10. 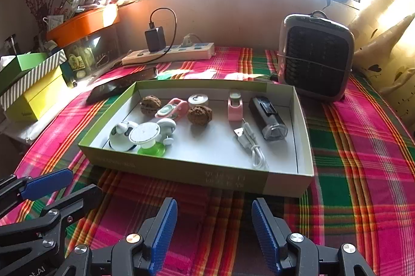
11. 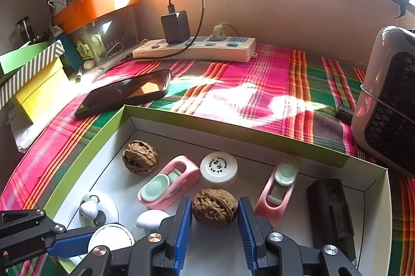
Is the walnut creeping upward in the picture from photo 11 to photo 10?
yes
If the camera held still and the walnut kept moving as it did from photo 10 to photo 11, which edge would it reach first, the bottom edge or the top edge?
the bottom edge
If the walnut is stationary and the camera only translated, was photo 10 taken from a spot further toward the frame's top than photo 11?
no
